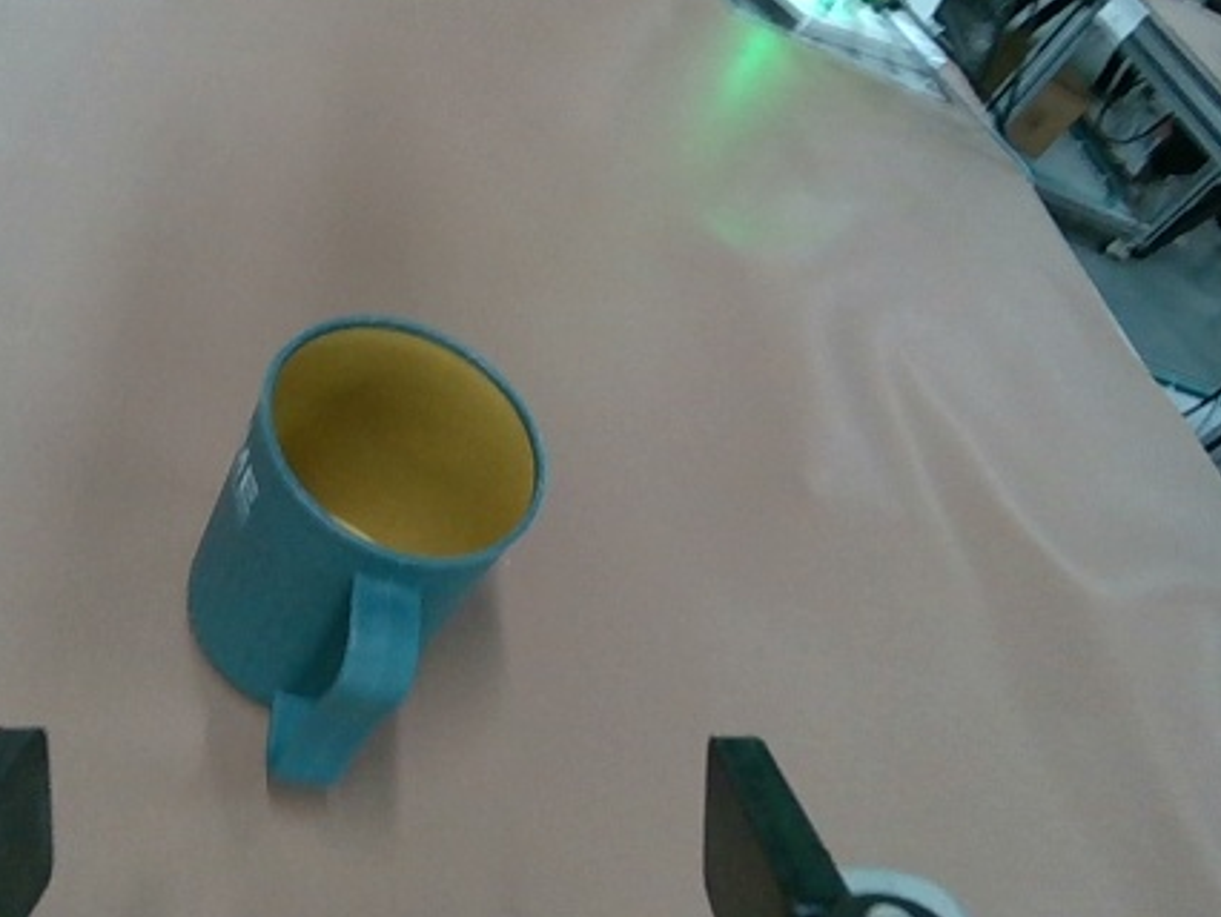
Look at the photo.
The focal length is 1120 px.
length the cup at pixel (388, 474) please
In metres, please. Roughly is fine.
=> 0.12 metres
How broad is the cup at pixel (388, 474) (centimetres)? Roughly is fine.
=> 7 centimetres
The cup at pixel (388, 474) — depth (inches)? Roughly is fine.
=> 13 inches
